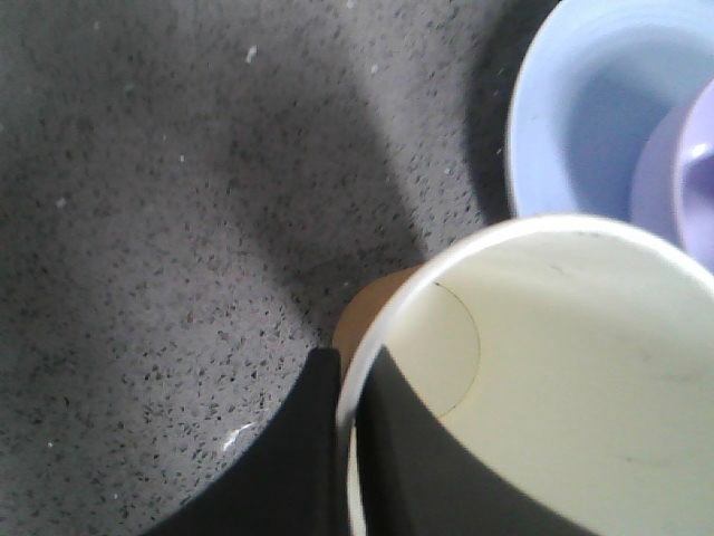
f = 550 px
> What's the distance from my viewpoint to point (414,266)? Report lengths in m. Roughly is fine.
0.25 m
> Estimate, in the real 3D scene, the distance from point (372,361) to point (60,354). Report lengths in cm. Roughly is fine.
16 cm
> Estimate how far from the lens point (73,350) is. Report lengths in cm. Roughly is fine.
22 cm
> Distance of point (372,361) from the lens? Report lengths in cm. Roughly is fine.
10 cm
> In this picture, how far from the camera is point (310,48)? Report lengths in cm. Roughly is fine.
25 cm
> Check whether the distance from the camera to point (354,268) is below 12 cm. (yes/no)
no
